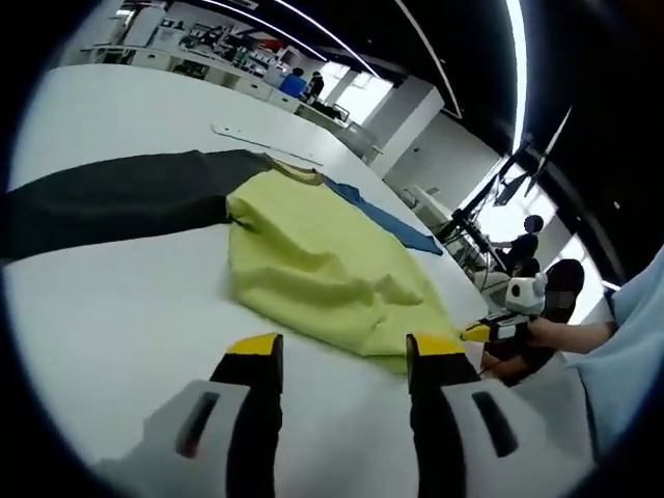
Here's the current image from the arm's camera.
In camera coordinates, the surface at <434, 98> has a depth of 3.52 m.
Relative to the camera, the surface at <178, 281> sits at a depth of 0.12 m.
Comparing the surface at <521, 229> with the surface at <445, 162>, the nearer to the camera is the surface at <521, 229>.
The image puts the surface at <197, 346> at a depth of 0.10 m.
